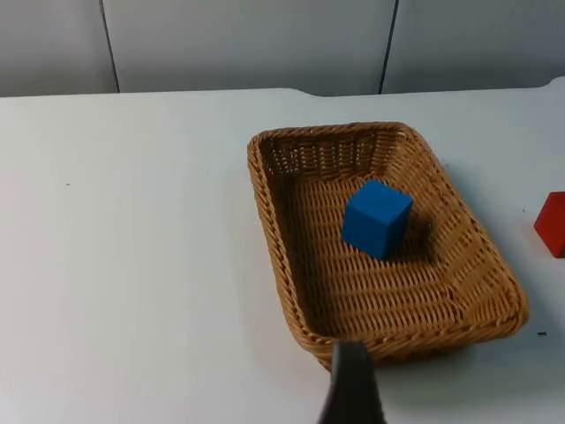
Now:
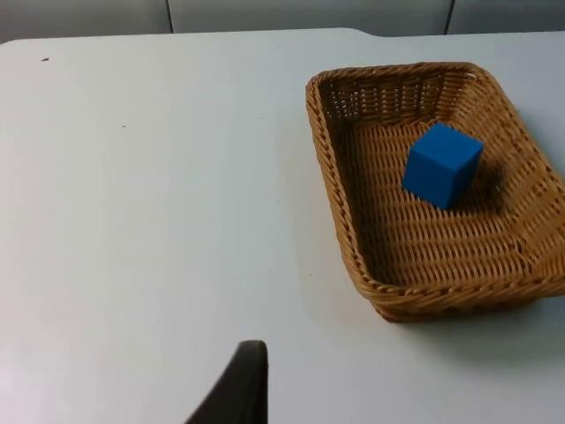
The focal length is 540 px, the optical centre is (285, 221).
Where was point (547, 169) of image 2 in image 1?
[472, 221]
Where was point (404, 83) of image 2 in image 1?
[340, 141]
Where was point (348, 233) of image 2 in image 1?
[288, 287]
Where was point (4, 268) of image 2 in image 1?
out of view
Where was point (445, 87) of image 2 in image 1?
[378, 144]
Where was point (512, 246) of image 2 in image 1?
[444, 293]
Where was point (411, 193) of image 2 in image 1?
[350, 244]
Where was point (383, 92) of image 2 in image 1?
[321, 149]
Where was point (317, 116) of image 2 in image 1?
[258, 173]
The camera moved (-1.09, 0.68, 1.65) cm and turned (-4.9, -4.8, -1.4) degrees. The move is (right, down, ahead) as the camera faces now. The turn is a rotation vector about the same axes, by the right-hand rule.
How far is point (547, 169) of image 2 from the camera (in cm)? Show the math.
Match in image 1: (472, 221)
Lens distortion: small
With the camera's turn undone = (472, 221) rotated by (4.9, 4.8, 1.4) degrees = (526, 179)
Disparity in x = 526 - 547 = -21 px
Pixels from centre = 526 - 285 = 241 px
Depth = (focal length * move right - pixels from centre * move ahead) / disparity = (540 * (-1.09) - 241 * 1.65) / (-21) = (-588.6 - 397.65) / (-21) = -986.25 / (-21) = 47.0 cm
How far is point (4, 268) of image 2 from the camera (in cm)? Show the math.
Match in image 1: out of view, so can't triangulate
Depth ~ 49.2 cm
